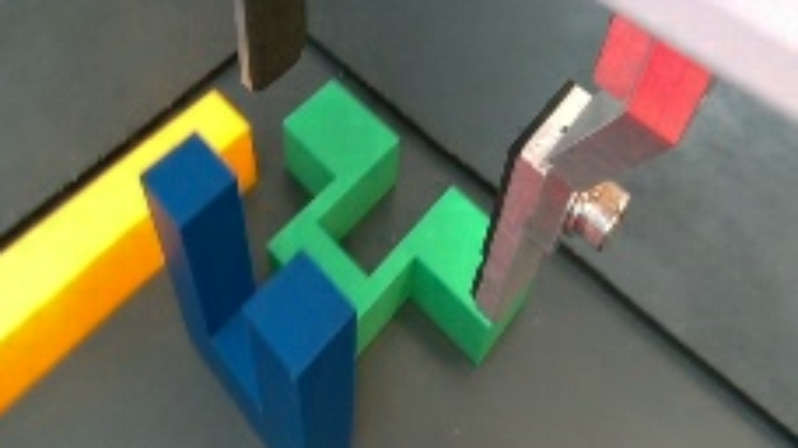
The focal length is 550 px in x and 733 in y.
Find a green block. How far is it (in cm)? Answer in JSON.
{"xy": [337, 145], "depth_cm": 33.6}
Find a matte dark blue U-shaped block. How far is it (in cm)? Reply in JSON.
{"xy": [285, 351], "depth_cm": 19.1}
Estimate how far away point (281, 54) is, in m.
0.15
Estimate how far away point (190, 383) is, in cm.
29.6
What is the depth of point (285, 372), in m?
0.19
